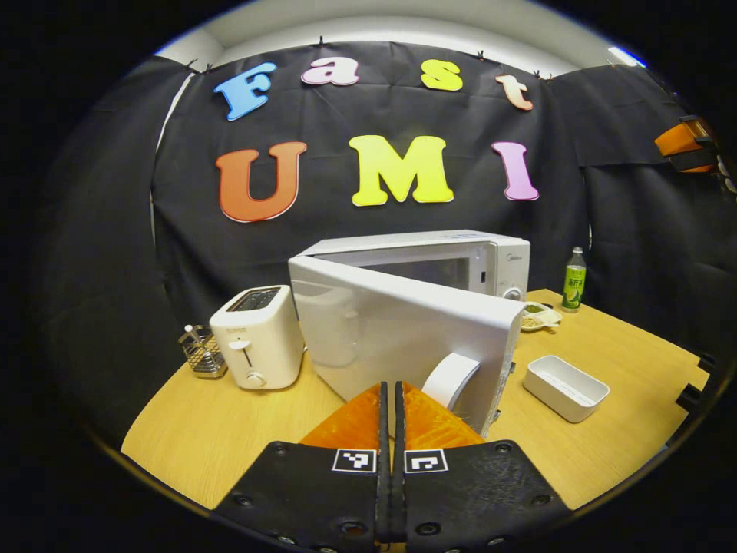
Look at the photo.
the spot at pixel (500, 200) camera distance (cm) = 75.6
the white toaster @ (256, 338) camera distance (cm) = 31.9
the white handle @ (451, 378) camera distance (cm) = 12.0
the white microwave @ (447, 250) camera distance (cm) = 36.3
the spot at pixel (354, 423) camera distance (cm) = 9.4
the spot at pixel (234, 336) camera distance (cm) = 30.7
